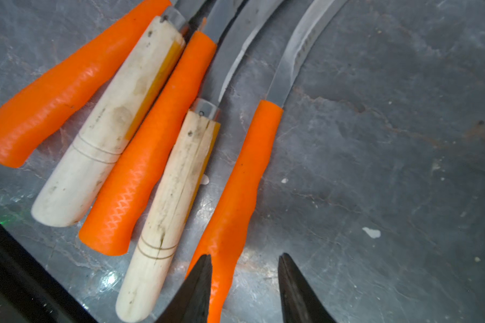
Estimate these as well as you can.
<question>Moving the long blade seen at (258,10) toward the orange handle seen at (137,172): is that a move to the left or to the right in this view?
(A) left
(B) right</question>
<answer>A</answer>
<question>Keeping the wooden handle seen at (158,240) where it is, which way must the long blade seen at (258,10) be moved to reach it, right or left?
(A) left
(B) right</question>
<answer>A</answer>
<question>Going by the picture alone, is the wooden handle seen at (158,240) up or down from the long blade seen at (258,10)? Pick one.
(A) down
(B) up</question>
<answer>A</answer>
